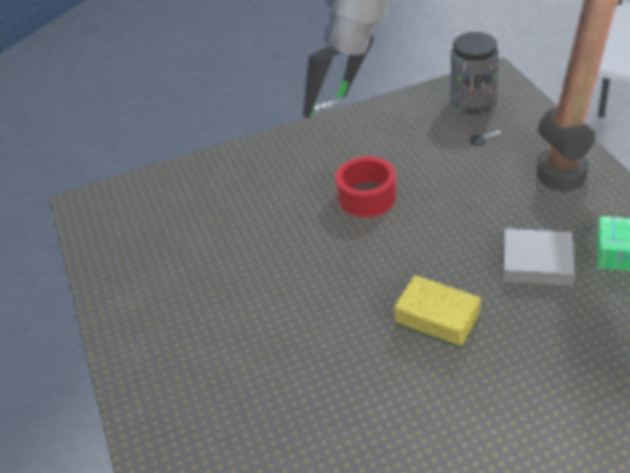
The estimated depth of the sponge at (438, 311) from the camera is 111.1 cm.
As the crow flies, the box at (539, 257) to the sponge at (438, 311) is 18.7 cm.
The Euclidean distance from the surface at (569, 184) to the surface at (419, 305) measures 36.3 cm.
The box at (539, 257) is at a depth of 117.6 cm.
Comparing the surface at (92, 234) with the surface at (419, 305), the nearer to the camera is the surface at (419, 305).
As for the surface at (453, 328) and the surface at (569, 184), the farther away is the surface at (569, 184).
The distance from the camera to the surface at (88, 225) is 137.6 cm.
